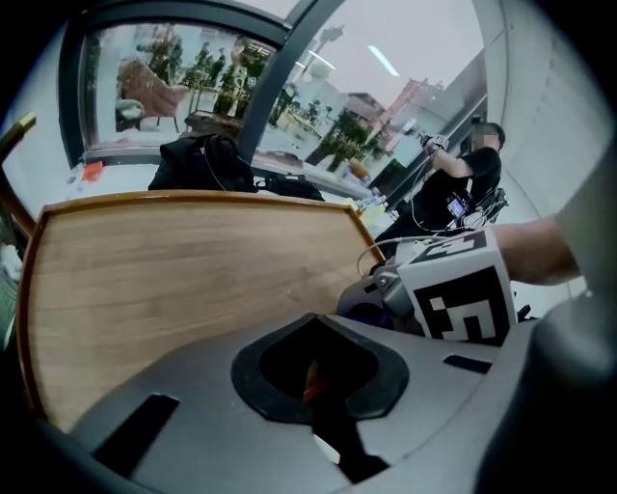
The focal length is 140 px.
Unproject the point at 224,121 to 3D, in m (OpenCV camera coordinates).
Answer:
(-0.404, -0.571, 0.489)

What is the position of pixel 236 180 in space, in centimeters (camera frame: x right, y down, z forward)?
(-32.6, -27.8, 56.2)

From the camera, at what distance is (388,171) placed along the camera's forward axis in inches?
53.33

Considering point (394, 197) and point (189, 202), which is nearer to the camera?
point (189, 202)

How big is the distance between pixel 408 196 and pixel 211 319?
2043 mm

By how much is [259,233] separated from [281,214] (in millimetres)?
62

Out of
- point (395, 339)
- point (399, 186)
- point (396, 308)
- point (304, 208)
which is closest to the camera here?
point (395, 339)

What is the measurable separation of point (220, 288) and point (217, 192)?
14.2cm

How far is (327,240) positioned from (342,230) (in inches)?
2.69

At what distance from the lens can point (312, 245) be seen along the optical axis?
0.262 m

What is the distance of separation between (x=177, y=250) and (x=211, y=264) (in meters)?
0.046

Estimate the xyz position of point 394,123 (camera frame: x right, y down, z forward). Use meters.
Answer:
(0.726, -1.060, 0.953)

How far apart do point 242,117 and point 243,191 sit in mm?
364

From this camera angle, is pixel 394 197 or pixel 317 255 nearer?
pixel 317 255

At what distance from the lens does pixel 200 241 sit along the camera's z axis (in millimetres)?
158

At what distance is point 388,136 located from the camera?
1042mm

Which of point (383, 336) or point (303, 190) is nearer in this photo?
point (383, 336)

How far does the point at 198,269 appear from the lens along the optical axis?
0.143 metres

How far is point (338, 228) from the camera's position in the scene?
1.094 ft

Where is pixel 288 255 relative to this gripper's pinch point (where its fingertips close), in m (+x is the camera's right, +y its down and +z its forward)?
(-0.044, -0.037, 0.115)

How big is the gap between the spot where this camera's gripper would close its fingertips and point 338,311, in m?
0.072

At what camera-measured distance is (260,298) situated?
6.63 inches

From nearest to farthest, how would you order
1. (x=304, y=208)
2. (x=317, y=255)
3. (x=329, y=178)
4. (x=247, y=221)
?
(x=247, y=221) → (x=317, y=255) → (x=304, y=208) → (x=329, y=178)

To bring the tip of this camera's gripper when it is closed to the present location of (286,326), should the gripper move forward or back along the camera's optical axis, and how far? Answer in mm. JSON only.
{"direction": "back", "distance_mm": 27}

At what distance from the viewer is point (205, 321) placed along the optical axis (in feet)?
0.400

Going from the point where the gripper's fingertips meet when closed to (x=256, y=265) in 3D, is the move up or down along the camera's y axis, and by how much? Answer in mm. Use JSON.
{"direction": "up", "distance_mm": 25}

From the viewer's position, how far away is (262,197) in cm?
24.0
